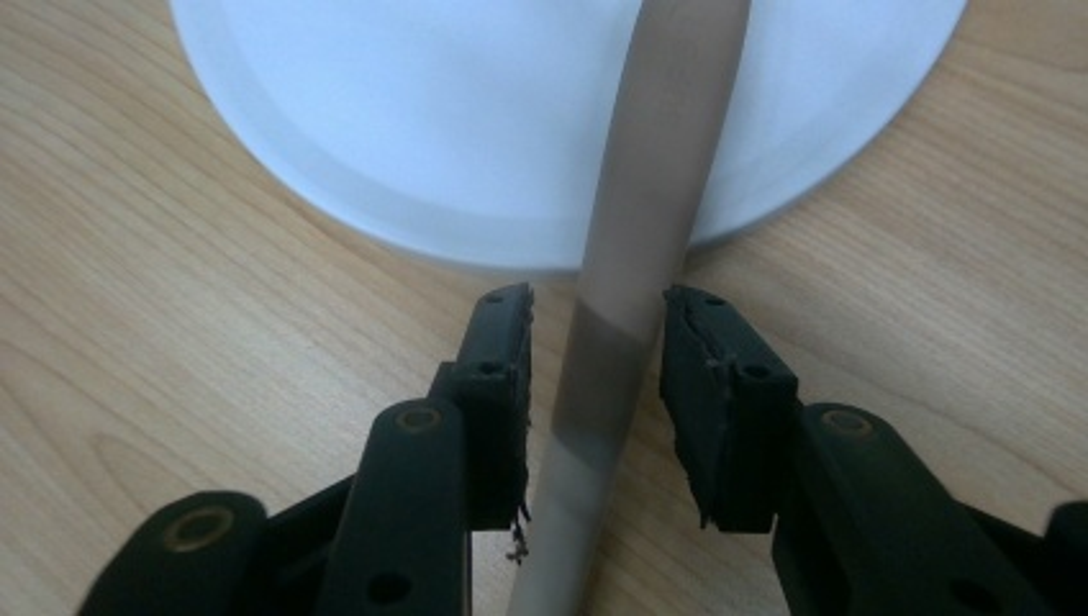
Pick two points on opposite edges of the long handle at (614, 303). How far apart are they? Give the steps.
True span ≈ 1.5 cm
Endpoints: (574, 293), (661, 316)
Span in pixels = sqrt((661 - 574)^2 + (316 - 293)^2) = 90 px
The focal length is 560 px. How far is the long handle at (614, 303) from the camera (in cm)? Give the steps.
Depth = focal length * true span / span in pixels = 560 * 1.5 / 90 = 9.3 cm
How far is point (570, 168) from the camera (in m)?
0.13
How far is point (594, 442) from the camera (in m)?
0.10
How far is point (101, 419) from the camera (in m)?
0.14
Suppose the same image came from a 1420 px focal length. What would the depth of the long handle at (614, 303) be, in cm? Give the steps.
Depth = focal length * true span / span in pixels = 1420 * 1.5 / 90 = 23.7 cm
